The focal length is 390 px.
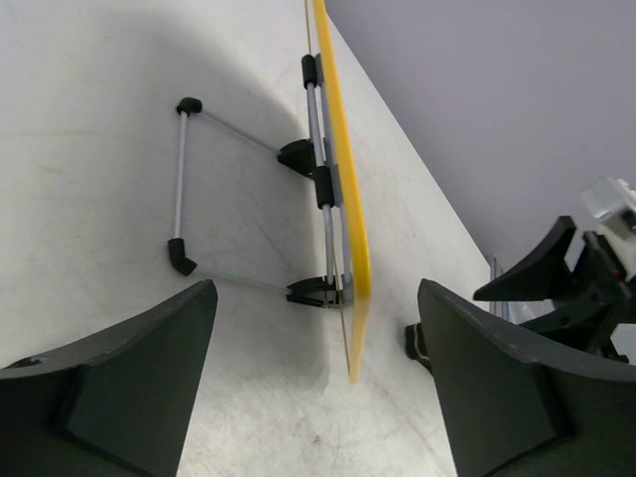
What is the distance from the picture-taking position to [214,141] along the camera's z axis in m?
0.33

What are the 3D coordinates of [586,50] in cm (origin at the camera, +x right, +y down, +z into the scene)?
(47.8, -35.2, 61.3)

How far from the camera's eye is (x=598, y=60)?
2.007 ft

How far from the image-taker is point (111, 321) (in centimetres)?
20.8

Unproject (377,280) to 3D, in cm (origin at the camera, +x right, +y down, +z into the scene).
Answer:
(7.5, 3.2, 43.3)

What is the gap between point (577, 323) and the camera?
0.31 metres

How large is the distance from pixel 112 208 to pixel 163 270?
0.05 metres

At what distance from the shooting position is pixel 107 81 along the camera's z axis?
0.27 m

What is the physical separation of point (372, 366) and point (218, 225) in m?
0.20

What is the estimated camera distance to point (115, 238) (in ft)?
0.74

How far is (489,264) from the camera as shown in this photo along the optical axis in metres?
0.84

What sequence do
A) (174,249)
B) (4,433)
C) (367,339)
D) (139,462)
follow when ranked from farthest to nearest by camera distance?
(367,339) > (174,249) > (139,462) > (4,433)

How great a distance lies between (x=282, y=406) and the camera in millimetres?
269

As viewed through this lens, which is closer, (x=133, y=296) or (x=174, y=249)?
(x=133, y=296)

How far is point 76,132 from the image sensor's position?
234 mm

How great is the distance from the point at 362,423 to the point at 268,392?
4.09 inches

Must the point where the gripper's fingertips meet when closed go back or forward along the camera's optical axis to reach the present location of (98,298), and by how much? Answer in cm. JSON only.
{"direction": "forward", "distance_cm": 5.8}

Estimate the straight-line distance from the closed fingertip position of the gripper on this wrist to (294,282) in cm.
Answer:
18.2

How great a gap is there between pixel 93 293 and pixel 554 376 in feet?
0.71

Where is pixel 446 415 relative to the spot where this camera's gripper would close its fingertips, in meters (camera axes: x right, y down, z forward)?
(0.044, 0.034, -0.034)

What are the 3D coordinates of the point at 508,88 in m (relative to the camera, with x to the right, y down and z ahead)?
(0.377, -0.314, 0.690)

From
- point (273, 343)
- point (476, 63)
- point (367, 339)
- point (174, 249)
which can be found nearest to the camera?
point (174, 249)

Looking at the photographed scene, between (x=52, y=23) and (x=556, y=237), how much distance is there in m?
0.45

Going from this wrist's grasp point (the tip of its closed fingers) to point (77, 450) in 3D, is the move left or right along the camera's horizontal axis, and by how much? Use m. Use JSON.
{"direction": "left", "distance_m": 0.040}

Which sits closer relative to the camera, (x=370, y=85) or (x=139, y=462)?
(x=139, y=462)

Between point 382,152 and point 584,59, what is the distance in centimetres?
40.4

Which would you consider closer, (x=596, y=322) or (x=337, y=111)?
(x=337, y=111)
